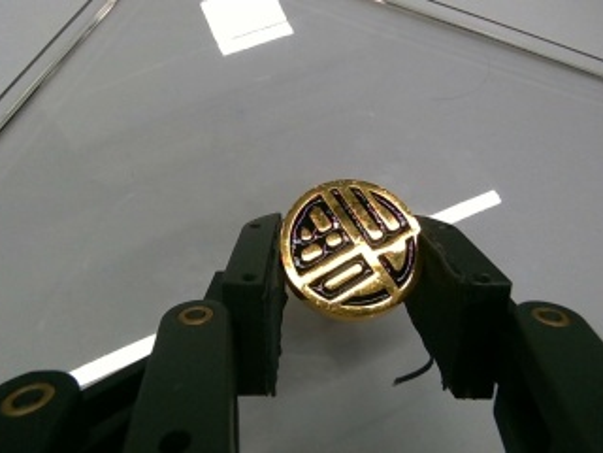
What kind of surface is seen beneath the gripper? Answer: A smooth, glossy grey surface
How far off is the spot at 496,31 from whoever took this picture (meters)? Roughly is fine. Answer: 0.17 meters
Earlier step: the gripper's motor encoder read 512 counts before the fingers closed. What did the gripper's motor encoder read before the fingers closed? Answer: The encoder read 512 counts.
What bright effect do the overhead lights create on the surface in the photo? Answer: White reflections
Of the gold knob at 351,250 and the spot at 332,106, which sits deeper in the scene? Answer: the spot at 332,106
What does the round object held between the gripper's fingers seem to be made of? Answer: It seems to be made of shiny, gold-coloured metal.
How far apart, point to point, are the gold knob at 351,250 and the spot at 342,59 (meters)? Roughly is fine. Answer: 0.10 meters
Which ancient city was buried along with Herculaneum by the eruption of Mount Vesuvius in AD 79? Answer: The Roman city of Pompeii was buried in that eruption.
